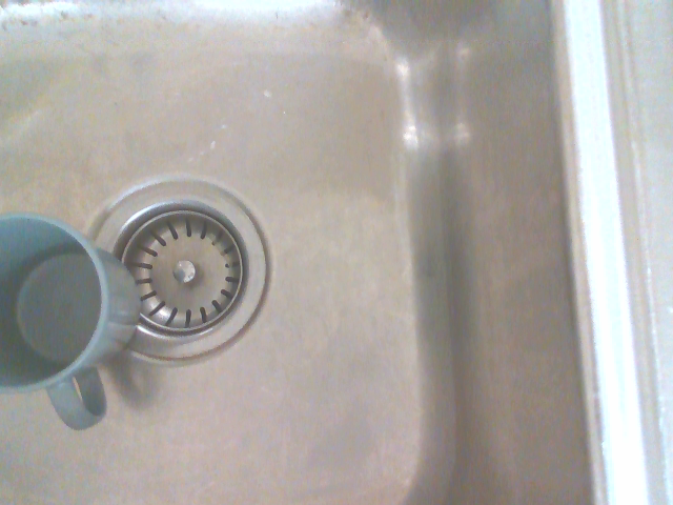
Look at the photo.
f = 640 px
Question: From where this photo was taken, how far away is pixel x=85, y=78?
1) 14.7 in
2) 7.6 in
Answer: 1

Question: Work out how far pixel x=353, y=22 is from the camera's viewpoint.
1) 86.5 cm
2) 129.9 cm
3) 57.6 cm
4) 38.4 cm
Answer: 4

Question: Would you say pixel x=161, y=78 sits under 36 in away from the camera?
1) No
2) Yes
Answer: 2

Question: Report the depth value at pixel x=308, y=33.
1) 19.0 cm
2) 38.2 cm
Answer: 2

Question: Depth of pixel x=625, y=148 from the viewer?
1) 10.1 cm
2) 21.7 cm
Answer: 2

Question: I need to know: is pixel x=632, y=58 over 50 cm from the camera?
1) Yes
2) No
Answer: 2

